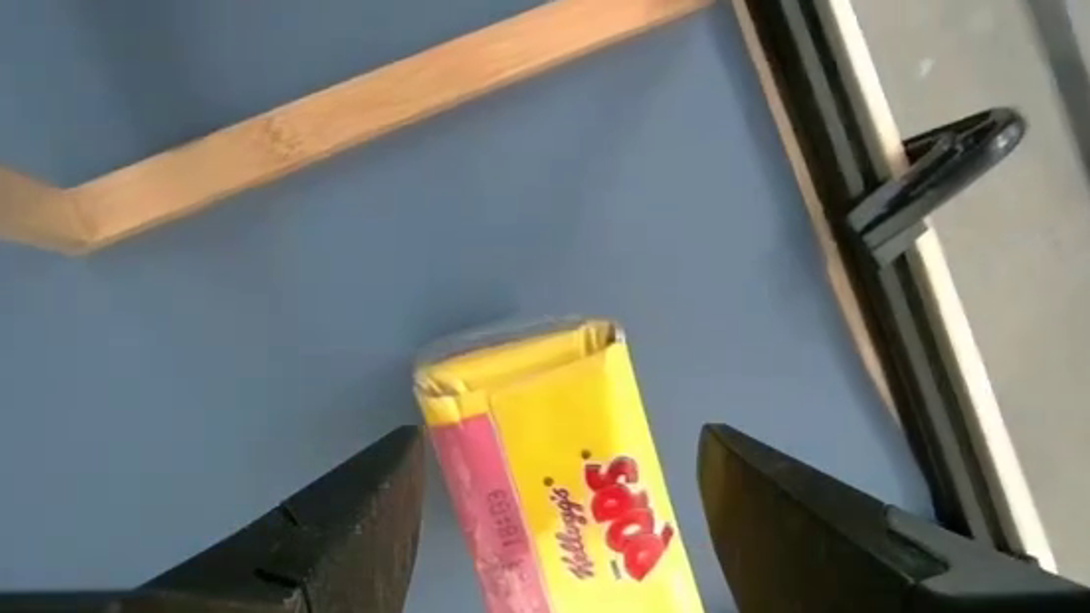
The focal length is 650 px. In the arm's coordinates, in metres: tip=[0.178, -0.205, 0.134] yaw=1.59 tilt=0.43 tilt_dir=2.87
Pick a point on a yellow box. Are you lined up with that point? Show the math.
Yellow box: pixel (564, 517)
Going straight down, the gripper lands at: (552, 444)
Error right in the image ≈ 0.003 m
Error up in the image ≈ -0.015 m
Image right, in the arm's axes = (cos(yaw), sin(yaw)) = (cos(1.59), sin(1.59)) = (-0.019, 1.000)
Image up, in the arm's axes = (-sin(yaw), cos(yaw)) = (-1.000, -0.019)
Move = error right × image right + error up × image up = 0.003 × (-0.019, 1.000) + (-0.015) × (-1.000, -0.019) = (0.015, 0.003) m
Goal = tip + move = (0.178, -0.205) + (0.015, 0.003) = (0.193, -0.202) m
Distance to move = √(0.015² + 0.003²) = 0.015 m
Lined up (within 0.02 m)? 0.015 < 0.02, so yes
